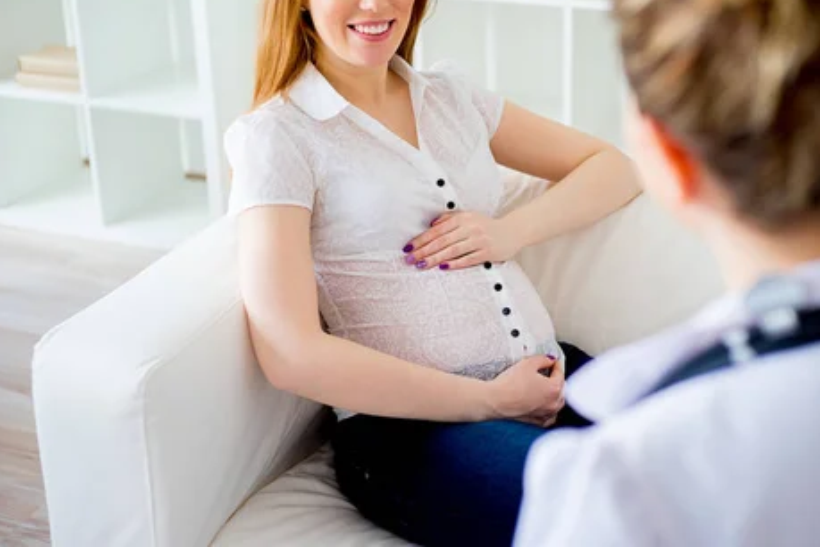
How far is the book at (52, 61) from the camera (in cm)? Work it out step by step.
Opposite edges: (18, 58), (77, 63)
Real size ≈ 15.1 cm
Apparent size = √((77 − 18)² + (63 − 58)²) = 59 px
Focal length ≈ 1290 px
Depth = focal length × real size ÷ apparent size = 1290 × 15.1 ÷ 59 = 330.2 cm
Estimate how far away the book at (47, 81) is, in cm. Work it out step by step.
Opposite edges: (15, 78), (80, 84)
Real size ≈ 16.6 cm
Apparent size = √((80 − 15)² + (84 − 78)²) = 65 px
Depth = focal length × real size ÷ apparent size = 1290 × 16.6 ÷ 65 = 329.4 cm
